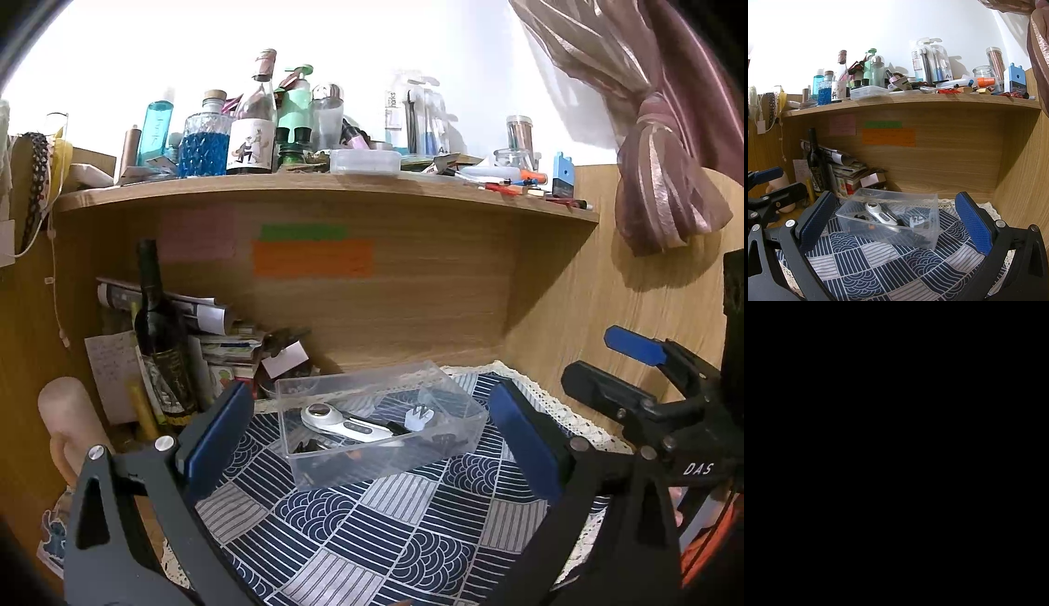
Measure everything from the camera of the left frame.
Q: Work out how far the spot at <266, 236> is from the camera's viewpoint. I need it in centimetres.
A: I'd say 44.4 cm.
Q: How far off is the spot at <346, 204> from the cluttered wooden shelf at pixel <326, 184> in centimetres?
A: Straight line: 22.1 cm.
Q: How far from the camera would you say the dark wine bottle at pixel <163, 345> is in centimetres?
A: Its depth is about 27.3 cm.
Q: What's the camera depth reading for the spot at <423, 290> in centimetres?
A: About 53.7 cm from the camera.
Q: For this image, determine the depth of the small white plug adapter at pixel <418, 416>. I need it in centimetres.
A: Roughly 39.0 cm.
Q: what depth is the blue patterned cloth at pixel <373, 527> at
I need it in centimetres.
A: That's 23.8 cm.
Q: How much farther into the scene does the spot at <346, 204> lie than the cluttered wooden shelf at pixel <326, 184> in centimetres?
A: Approximately 21.5 cm.
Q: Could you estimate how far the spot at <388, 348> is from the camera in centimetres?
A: It's about 55.5 cm away.
